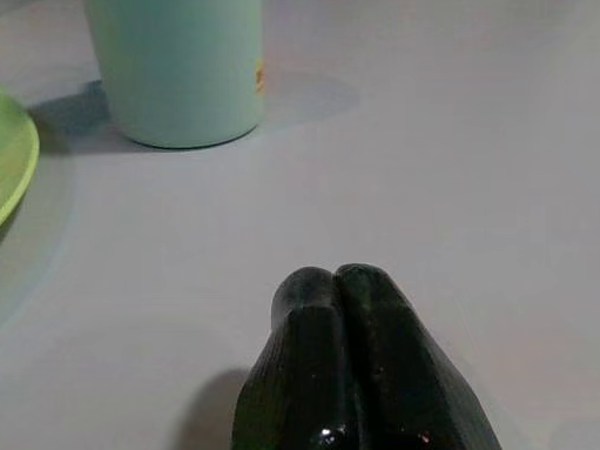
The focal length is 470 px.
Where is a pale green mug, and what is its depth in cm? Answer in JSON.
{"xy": [176, 41], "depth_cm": 19.6}
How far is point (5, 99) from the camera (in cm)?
22.8
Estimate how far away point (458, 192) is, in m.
0.20
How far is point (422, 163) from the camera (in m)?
0.22
